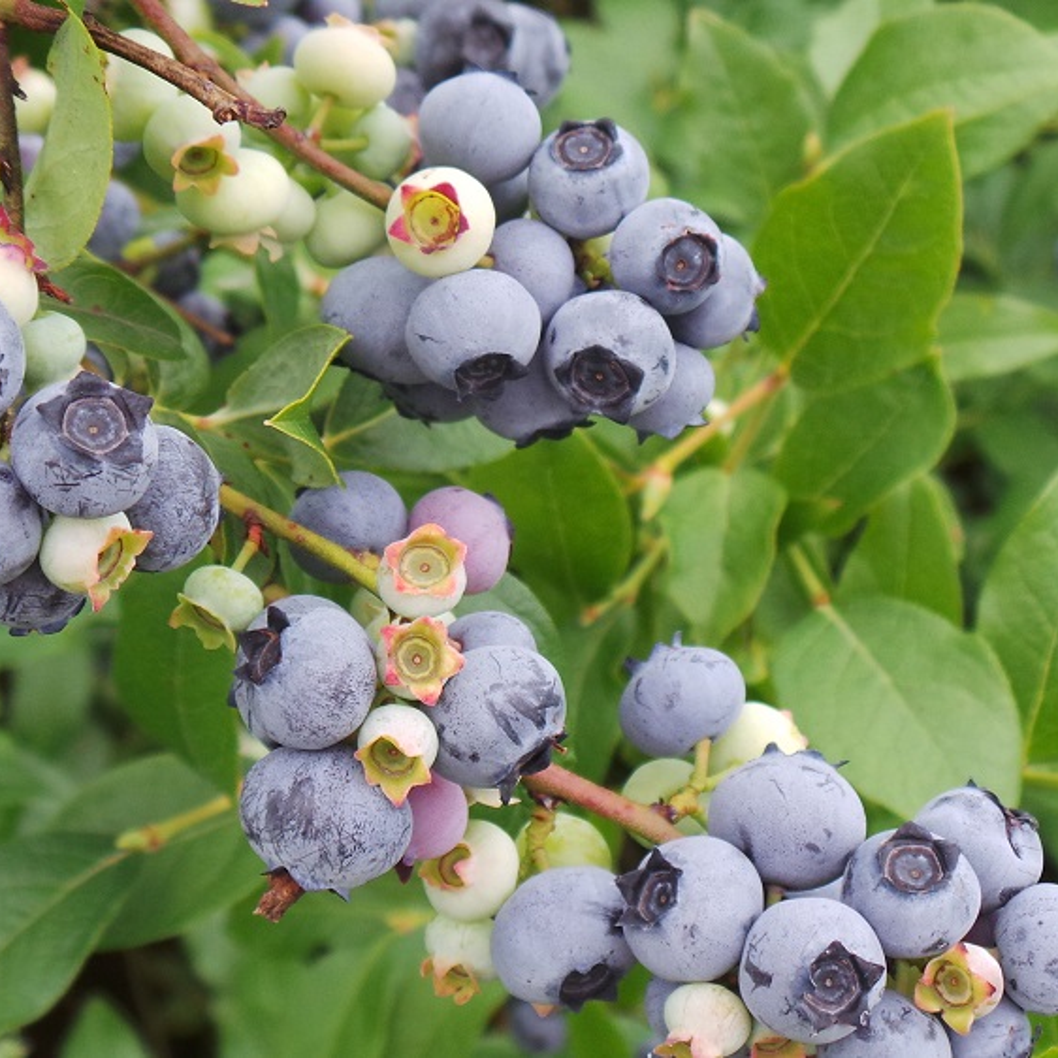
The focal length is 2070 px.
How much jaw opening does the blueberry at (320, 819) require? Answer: roughly 0.6 in
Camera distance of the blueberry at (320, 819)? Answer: roughly 7.7 in
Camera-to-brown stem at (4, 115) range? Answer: roughly 8.2 in
